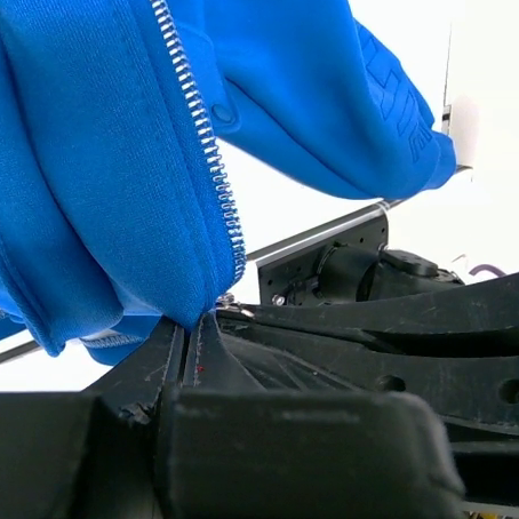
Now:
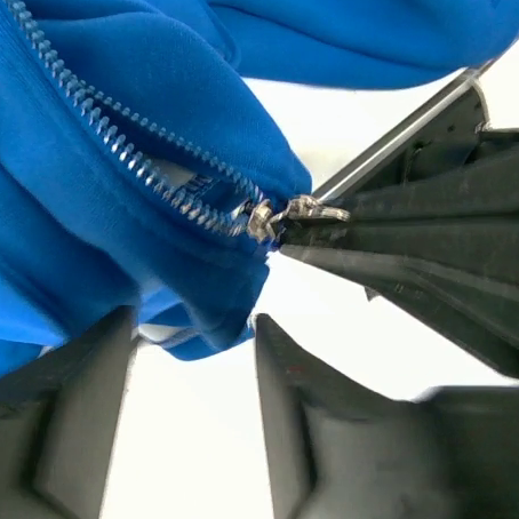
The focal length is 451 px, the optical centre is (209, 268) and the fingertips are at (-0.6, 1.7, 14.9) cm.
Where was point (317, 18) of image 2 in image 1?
[295, 120]
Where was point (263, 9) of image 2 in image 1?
[260, 96]
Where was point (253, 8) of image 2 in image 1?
[253, 93]
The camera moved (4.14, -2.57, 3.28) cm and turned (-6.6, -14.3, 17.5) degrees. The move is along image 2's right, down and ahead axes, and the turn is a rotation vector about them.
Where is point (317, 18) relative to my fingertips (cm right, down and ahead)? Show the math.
Same point in image 1: (295, 120)
Lens distortion: small
With the camera's turn undone = (295, 120) rotated by (6.6, 14.3, -17.5) degrees = (361, 7)
Shift in x = 361 - 317 = 44 px
Pixels from centre = 361 - 209 = 152 px
Depth = (focal length * move right - pixels from centre * move ahead) / shift = (451 * 4.14 - 152 * 3.28) / 44 = (1867.14 - 498.56) / 44 = 1368.58 / 44 = 31.1 cm
Right of the camera: about 7.5 cm
Down from the camera: about -17.4 cm
From the fingertips = (right, down, depth) - fingertips = (7.5, -17.4, 31.1) - (-0.6, 1.7, 14.9) = (8.1, -19.1, 16.2) cm
Between the fingers? no
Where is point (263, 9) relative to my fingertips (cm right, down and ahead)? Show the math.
Same point in image 1: (260, 96)
Lens distortion: small
With the camera's turn undone = (260, 96) rotated by (6.6, 14.3, -17.5) degrees = (314, -3)
Shift in x = 314 - 263 = 51 px
Pixels from centre = 314 - 209 = 105 px
Depth = (focal length * move right - pixels from centre * move ahead) / shift = (451 * 4.14 - 105 * 3.28) / 51 = (1867.14 - 344.4) / 51 = 1522.74 / 51 = 29.9 cm
Right of the camera: about 3.6 cm
Down from the camera: about -17.3 cm
From the fingertips = (right, down, depth) - fingertips = (3.6, -17.3, 29.9) - (-0.6, 1.7, 14.9) = (4.2, -19.0, 15.0) cm
Between the fingers? no
